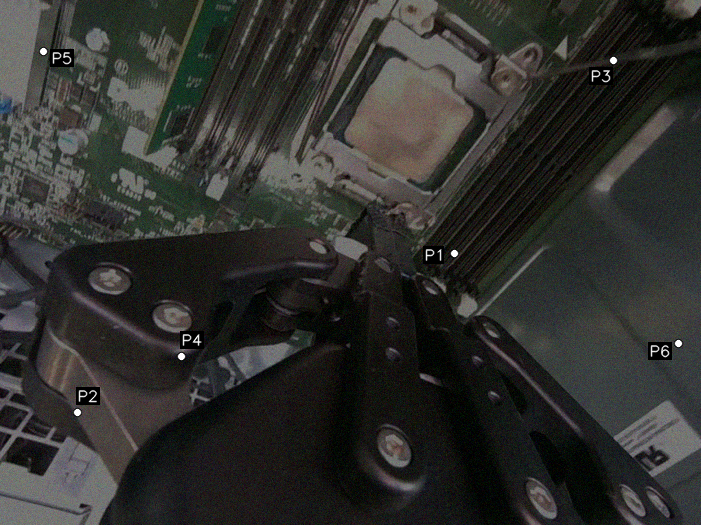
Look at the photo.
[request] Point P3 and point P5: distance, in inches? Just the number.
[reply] 8.8
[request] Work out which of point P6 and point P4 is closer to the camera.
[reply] point P4
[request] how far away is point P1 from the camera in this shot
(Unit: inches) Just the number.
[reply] 8.7
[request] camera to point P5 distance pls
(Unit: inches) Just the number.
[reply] 6.4
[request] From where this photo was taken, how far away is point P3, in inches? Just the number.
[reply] 6.8
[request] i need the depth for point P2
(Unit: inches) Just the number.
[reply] 2.7
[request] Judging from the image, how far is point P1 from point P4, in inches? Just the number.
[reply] 6.9
